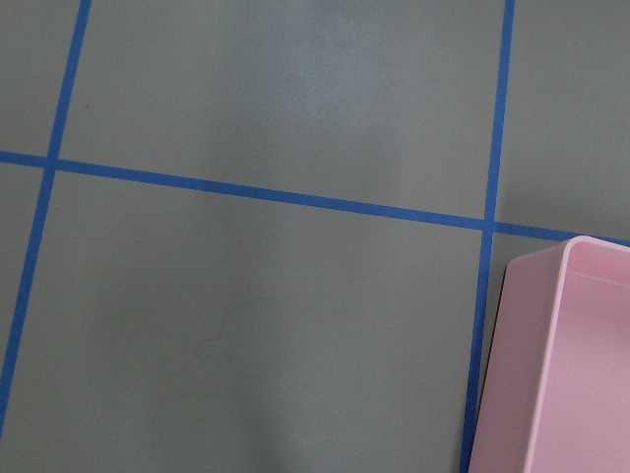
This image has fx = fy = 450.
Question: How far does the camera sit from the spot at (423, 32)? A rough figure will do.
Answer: 0.44m

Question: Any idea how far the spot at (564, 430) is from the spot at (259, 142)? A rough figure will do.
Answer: 0.38m

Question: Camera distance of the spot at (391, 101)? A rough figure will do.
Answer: 0.43m

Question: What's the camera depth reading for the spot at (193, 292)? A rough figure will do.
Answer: 0.40m

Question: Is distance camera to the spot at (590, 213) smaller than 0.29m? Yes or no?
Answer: no

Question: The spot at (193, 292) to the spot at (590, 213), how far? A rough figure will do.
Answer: 0.38m

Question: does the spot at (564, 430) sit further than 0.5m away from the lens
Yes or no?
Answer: no

